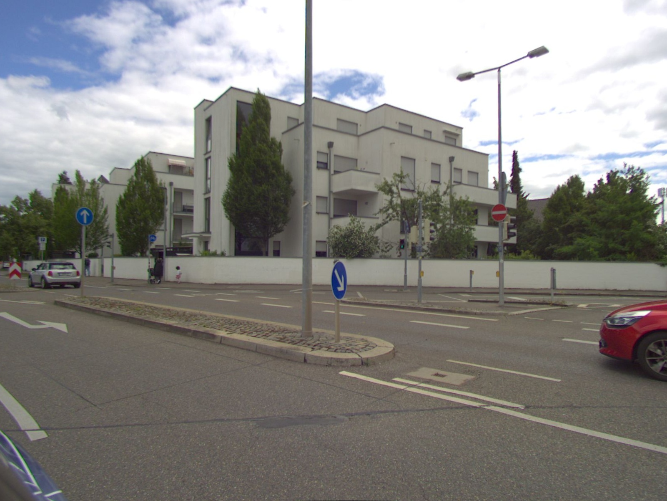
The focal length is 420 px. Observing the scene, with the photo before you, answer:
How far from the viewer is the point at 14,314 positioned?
11300mm

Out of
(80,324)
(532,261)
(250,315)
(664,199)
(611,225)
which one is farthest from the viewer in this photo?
(611,225)

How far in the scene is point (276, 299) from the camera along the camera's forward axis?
53.1 ft

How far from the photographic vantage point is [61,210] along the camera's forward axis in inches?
1740

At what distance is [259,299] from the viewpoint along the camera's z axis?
649 inches

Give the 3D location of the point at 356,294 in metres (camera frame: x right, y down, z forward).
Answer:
(1.12, 2.05, 19.97)

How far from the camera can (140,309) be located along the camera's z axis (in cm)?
1062

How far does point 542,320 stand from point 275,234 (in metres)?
17.9

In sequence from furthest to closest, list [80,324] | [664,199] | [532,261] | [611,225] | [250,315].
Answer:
[611,225], [664,199], [532,261], [250,315], [80,324]

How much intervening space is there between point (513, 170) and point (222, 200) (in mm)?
37332

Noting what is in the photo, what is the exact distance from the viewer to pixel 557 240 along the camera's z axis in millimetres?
33577

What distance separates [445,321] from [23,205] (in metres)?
55.3

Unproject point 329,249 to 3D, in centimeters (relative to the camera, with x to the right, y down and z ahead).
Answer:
(-24, -5, 2776)

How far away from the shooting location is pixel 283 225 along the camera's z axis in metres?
26.1

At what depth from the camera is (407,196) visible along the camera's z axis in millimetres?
28375

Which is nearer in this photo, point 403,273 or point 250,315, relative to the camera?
point 250,315

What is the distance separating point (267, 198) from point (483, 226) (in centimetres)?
1698

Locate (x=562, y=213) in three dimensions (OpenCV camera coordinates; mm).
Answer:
(18333, -2821, 32502)

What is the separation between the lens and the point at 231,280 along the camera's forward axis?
24.8m

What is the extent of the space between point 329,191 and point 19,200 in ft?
135

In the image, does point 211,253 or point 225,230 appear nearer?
point 211,253

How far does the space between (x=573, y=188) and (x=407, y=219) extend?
697 inches

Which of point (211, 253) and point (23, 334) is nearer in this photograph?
point (23, 334)
